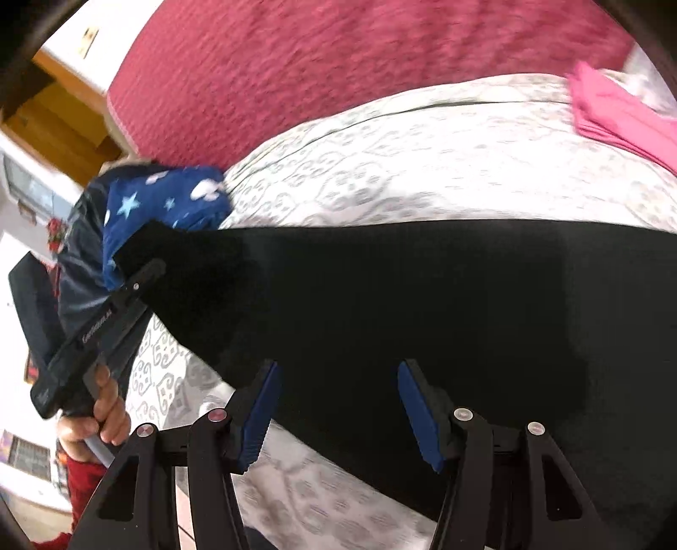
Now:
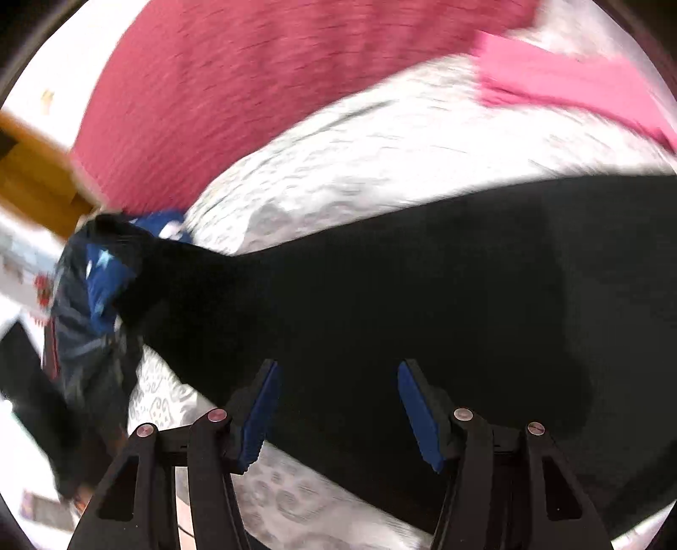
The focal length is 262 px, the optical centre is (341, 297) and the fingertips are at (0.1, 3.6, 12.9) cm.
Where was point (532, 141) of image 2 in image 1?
[616, 182]
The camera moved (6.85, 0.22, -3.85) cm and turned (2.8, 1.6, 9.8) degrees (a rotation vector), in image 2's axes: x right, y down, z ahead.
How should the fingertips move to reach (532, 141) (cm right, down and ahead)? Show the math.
In image 1: (616, 182)
Lens distortion: too large to triangulate
Depth by eye: about 16.4 cm
Right of the camera: about 18.1 cm
Down from the camera: about -14.7 cm
From the fingertips = (right, down, depth) - fingertips = (18.1, -14.7, 16.4) - (0.1, 3.6, 12.9) = (18.0, -18.3, 3.5) cm
Is that point where the fingertips would close? no
